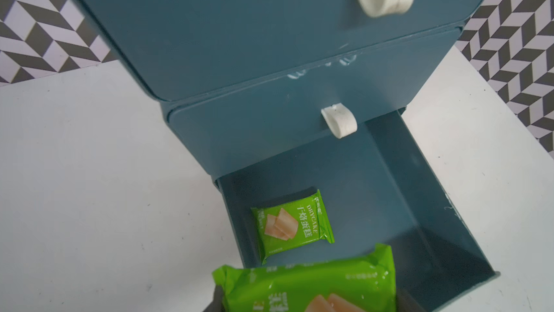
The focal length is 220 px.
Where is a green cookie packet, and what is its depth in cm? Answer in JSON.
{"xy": [292, 224], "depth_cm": 22.3}
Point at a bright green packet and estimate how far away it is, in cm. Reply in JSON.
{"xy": [320, 307], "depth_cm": 8.6}
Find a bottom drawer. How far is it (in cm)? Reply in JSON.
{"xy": [387, 203], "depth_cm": 25.5}
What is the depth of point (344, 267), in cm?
9.1
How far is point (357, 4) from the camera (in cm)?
9.9
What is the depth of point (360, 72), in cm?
14.2
